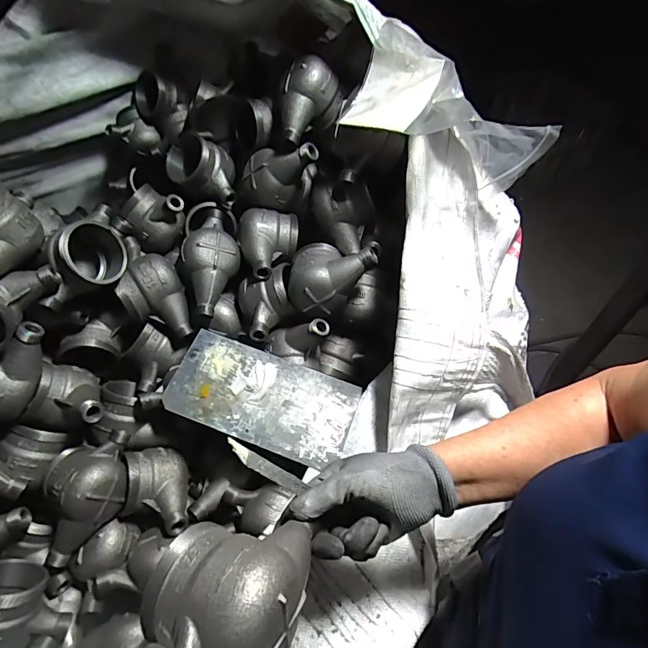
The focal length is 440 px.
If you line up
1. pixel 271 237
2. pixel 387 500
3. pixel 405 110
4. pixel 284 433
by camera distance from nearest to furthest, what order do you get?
pixel 387 500, pixel 405 110, pixel 284 433, pixel 271 237

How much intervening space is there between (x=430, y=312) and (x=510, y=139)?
0.197 meters

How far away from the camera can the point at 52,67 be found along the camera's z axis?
69.0 centimetres

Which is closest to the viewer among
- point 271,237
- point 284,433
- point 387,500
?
point 387,500

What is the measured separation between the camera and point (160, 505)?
21.48 inches

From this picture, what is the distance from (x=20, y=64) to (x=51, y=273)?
1.349 feet

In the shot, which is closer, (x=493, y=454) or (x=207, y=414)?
(x=493, y=454)

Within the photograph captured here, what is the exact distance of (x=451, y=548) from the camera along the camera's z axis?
542 millimetres

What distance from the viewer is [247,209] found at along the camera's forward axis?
25.31 inches

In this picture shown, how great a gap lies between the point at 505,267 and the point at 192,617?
1.929 feet

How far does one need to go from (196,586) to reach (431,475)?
19.5 centimetres

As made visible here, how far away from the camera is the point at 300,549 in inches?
12.56

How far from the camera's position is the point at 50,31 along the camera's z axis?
688mm

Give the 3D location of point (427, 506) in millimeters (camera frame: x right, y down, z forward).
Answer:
(85, 150, 361)

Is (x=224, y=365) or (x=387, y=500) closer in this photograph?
(x=387, y=500)

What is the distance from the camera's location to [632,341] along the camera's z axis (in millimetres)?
1464

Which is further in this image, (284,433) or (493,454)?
(284,433)

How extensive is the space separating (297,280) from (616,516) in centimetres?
42.4

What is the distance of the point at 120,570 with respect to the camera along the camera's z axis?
1.738ft

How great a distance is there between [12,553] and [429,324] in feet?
1.870

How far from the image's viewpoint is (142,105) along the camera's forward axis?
76.7 cm

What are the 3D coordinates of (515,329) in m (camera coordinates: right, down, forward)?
(0.280, 0.008, 0.641)

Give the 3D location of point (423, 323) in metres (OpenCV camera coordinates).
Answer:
(0.115, -0.001, 0.510)
